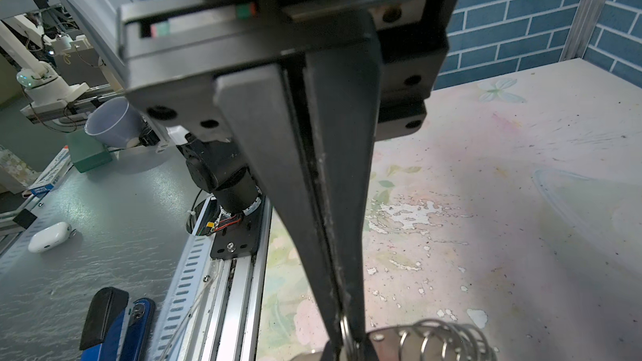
By how much, and which way, is the blue stapler at x=107, y=353 off to the side of the gripper, in metres? A rough figure will do.
Answer:
Left 0.26 m.
In the picture from the camera on the wrist, what's the up/down difference between the blue stapler at x=107, y=353 and the gripper's direction line, in metres? A rough figure will do.
Answer:
Down 0.19 m.
How far ahead of your fingertips is the blue stapler at x=107, y=353, counting only the way the gripper faces, in metres? A rough figure will do.
Answer:
0.13 m.
